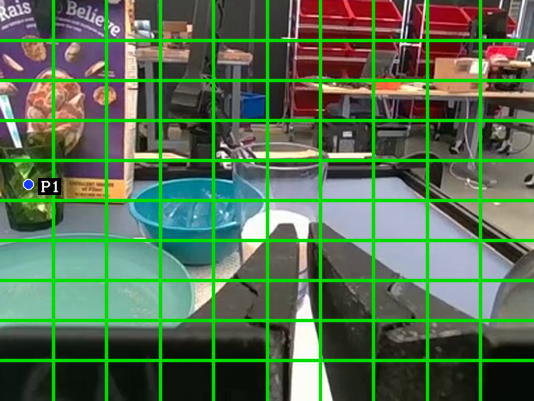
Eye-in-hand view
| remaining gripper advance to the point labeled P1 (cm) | 32.7 |
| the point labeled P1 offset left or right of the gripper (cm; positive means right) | -26.1 |
